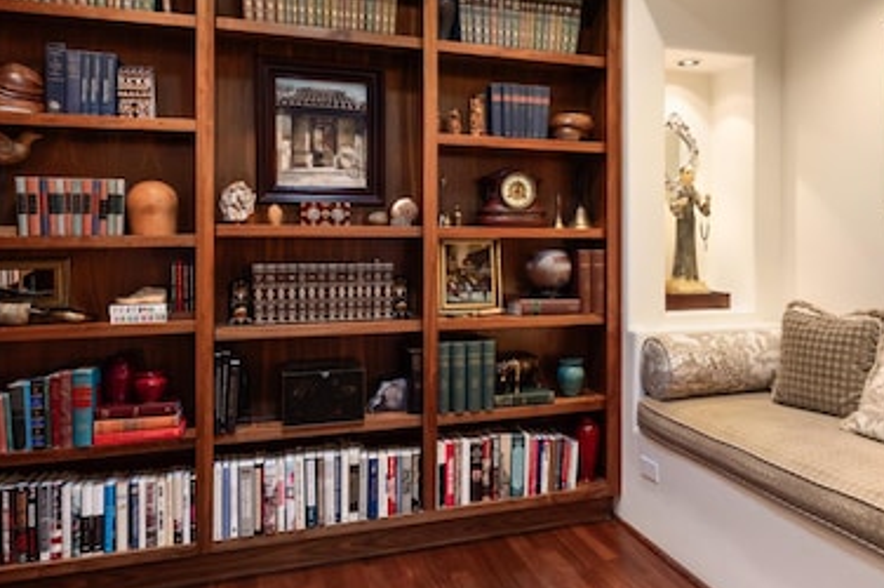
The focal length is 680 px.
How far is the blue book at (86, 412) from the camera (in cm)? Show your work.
Edges: (85, 367), (82, 447)
True size: about 27.1 cm
Size in the image = sqrt((85 - 82)^2 + (447 - 367)^2) = 80 px
Depth = focal length * true size / size in the image = 680 * 27.1 / 80 = 230.3 cm
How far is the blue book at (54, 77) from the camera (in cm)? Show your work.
Edges: (56, 42), (54, 112)
True size: about 24.1 cm
Size in the image = sqrt((56 - 54)^2 + (112 - 42)^2) = 70 px
Depth = focal length * true size / size in the image = 680 * 24.1 / 70 = 234.1 cm
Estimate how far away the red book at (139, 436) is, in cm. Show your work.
Edges: (93, 441), (185, 431)
True size: about 31.6 cm
Size in the image = sqrt((185 - 93)^2 + (441 - 431)^2) = 93 px
Depth = focal length * true size / size in the image = 680 * 31.6 / 93 = 231.1 cm
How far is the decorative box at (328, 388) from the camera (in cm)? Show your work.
Edges: (279, 392), (366, 392)
True size: about 32.4 cm
Size in the image = 366 - 279 = 87 px
Depth = focal length * true size / size in the image = 680 * 32.4 / 87 = 253.2 cm
